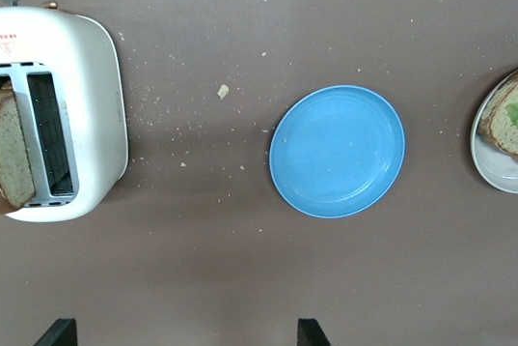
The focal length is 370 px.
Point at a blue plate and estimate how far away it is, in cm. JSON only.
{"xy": [338, 150], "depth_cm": 55.8}
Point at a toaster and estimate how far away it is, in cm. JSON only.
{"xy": [98, 94], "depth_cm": 41.3}
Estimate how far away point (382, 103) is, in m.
0.52
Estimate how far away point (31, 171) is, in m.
0.40
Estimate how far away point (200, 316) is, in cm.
65.8
